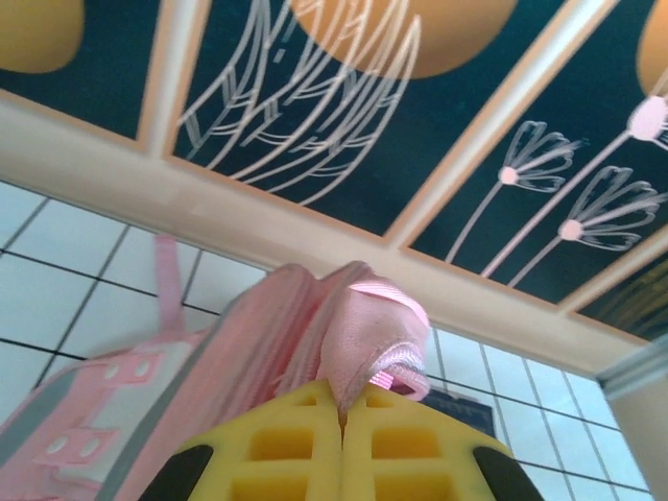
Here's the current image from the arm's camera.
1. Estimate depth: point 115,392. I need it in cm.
about 41.1 centimeters
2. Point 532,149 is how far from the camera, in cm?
about 50.3 centimeters
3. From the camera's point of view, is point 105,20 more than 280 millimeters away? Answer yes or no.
yes
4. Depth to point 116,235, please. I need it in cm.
about 53.6 centimeters
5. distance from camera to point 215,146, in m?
about 0.505 meters
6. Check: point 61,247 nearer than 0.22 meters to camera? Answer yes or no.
no
